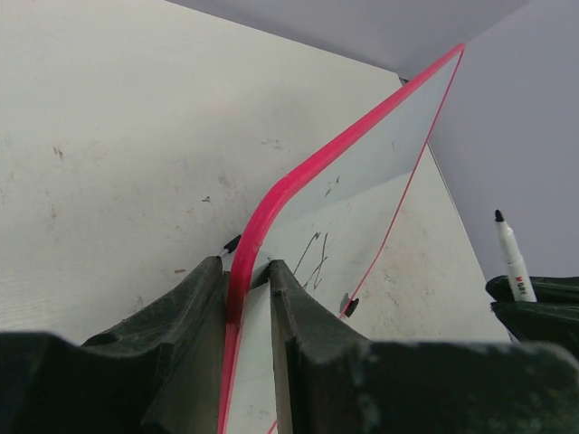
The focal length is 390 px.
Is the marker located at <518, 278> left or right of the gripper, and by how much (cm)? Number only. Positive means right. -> 14.9
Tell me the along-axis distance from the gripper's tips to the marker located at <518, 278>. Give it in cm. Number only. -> 3.2
